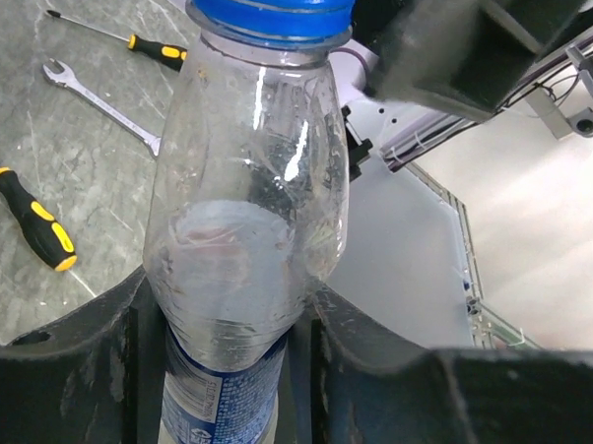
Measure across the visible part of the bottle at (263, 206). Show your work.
Physical size ~ 4.7 cm
Opposite edges: (152, 201), (345, 211)
Size in the image = sqrt((345 - 152)**2 + (211 - 201)**2) = 193 px
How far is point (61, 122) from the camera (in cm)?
44.3
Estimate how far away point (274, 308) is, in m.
0.104
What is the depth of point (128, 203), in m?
0.447
